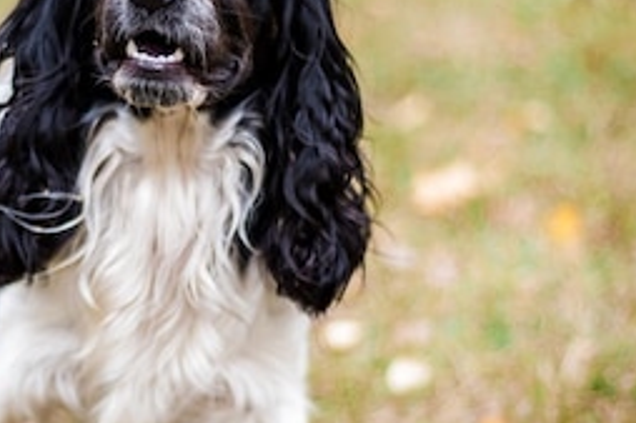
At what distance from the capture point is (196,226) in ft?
9.93

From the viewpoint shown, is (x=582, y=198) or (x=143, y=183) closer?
(x=143, y=183)

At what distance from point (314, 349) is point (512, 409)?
71 centimetres

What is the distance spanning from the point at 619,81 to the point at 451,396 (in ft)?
7.70

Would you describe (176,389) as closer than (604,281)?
Yes

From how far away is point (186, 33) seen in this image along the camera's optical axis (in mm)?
2830

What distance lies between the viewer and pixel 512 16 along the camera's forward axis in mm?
7063

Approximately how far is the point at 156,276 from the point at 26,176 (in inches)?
14.6

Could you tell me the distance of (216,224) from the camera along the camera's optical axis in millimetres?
3029

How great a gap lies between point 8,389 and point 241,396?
0.54 m

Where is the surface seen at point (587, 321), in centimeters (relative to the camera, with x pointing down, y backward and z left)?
(37, -470, -88)

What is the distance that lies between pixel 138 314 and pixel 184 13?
2.24 feet

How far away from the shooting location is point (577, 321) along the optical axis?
4.70m

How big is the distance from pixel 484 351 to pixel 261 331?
165cm

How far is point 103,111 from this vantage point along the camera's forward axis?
3023 mm

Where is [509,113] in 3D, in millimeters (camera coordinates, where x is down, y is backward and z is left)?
(-420, -6143, -821)

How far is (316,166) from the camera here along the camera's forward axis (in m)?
3.05

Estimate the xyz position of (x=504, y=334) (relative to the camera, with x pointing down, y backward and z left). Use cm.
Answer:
(42, -475, -62)

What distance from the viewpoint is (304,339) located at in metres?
3.27

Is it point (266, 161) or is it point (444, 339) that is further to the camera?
point (444, 339)

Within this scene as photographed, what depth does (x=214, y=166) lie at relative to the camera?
3028 millimetres
